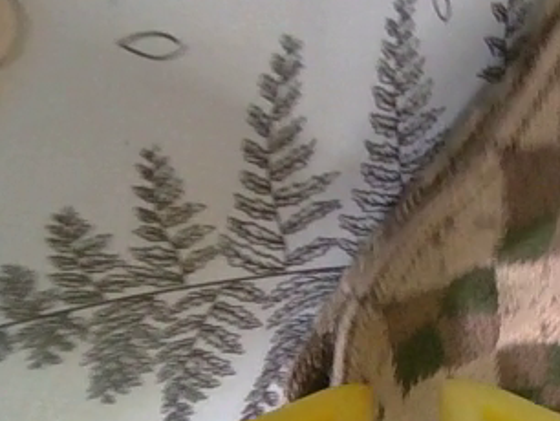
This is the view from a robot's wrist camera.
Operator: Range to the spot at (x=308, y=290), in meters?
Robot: That's 0.109 m.
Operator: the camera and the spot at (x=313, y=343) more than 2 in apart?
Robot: Yes
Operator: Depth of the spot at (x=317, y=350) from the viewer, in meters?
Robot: Maybe 0.113 m.
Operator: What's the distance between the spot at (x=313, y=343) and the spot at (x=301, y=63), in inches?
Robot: About 1.8 in apart.
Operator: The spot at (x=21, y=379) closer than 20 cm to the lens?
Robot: Yes
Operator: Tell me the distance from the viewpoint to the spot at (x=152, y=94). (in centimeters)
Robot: It's 8.4 cm away.
